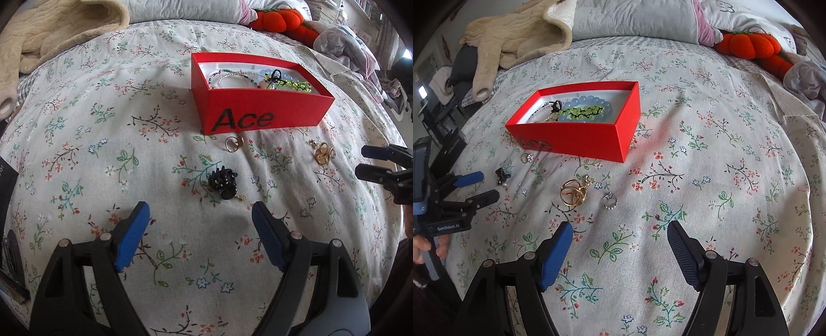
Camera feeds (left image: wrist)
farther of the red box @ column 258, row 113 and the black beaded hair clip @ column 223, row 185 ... red box
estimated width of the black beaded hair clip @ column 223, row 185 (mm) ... 26
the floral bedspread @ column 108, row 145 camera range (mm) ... 140
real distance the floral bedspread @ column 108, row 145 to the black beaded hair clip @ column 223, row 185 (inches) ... 4.6
